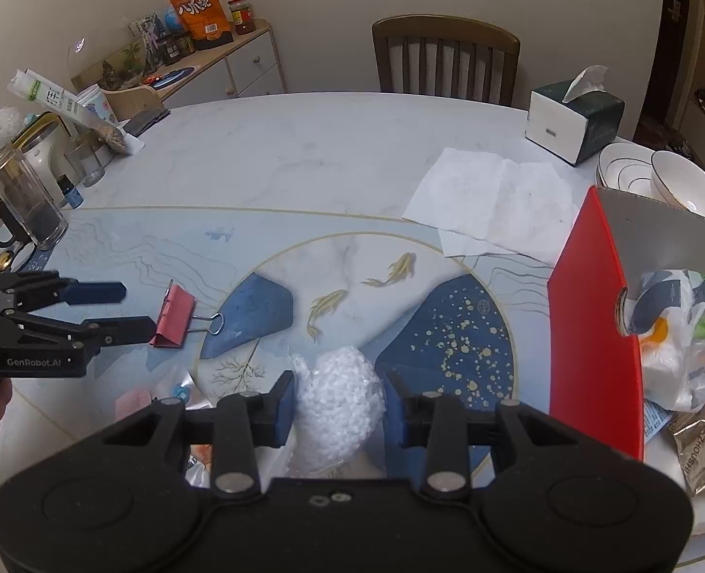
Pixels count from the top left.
For this image, determine the depth of pixel <640, 413>. I need it in m. about 0.107 m
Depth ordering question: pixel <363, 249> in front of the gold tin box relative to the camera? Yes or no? not in frame
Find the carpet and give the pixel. not in view
